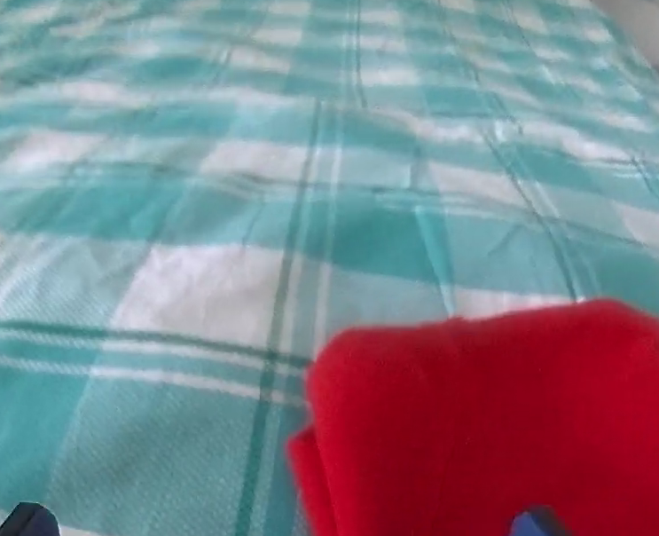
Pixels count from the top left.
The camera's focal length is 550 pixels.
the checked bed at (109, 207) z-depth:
0.334 m
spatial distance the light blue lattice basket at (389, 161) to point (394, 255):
no light blue lattice basket in this image
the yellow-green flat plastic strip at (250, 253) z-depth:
not visible
